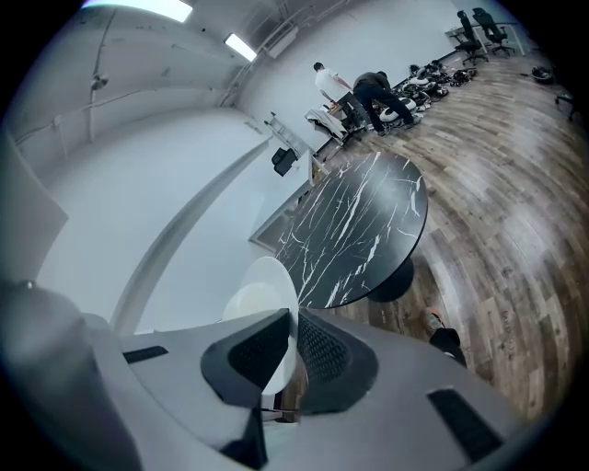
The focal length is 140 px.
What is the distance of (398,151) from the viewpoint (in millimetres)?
1361

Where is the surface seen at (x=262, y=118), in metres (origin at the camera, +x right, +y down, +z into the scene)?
(-0.948, -3.584, 3.307)

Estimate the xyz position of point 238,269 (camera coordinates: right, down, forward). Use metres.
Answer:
(-0.562, 0.305, 1.327)

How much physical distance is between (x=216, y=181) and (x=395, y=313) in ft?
7.35

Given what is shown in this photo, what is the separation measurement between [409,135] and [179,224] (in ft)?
9.57

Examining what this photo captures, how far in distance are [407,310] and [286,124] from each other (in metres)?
4.77

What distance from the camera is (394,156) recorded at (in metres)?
0.44

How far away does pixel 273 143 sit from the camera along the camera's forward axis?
11.332 feet

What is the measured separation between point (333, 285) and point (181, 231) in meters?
1.36

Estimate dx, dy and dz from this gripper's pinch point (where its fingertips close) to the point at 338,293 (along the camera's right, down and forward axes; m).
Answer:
(0.130, 0.103, 0.262)

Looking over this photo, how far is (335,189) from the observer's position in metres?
0.68

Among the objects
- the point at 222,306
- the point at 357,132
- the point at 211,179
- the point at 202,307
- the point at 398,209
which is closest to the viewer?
the point at 398,209

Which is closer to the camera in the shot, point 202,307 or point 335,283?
point 335,283

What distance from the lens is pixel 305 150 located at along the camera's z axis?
3.90 m

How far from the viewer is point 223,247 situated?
4.298ft

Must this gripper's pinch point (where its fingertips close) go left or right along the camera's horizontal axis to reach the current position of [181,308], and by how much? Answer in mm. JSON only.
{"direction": "left", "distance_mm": 849}

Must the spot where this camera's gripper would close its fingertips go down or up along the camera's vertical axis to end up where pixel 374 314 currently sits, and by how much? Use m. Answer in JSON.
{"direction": "down", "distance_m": 0.477}

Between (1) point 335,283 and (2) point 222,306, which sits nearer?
(1) point 335,283

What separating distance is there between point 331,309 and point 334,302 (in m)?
0.90

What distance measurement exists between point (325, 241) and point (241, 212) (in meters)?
1.43

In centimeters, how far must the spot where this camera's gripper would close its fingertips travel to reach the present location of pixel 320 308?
33.2

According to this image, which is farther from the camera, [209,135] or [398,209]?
[209,135]

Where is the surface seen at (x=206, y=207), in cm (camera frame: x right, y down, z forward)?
(-97.0, -34.6, 136.4)

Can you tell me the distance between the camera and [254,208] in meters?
1.88

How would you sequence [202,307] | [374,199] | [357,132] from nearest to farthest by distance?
[374,199] < [202,307] < [357,132]

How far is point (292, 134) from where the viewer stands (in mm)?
3602

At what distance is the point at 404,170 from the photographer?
0.38 meters
